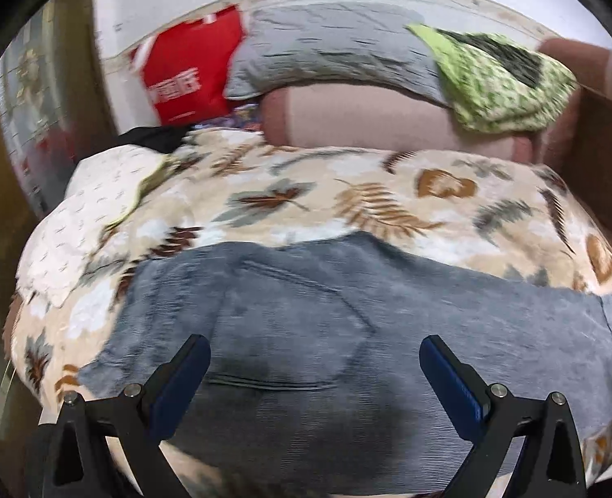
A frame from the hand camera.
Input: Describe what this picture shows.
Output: A gripper with two dark fingers is held over a faded blue-grey denim garment lying on a leaf-patterned blanket, with a grey pillow, a red bag and a green patterned cloth at the back.
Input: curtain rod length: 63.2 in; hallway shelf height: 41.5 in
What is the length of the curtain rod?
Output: The curtain rod is 63.2 in long.
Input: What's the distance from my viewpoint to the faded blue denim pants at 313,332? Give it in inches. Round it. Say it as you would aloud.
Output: Eight inches
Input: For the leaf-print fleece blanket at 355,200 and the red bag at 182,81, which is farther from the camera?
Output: The red bag
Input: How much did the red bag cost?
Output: Can't tell from the photo.
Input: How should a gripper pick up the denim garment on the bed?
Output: Pinch a raised fold of the fabric firmly between the fingers and lift slowly so it doesn't drag the blanket along.
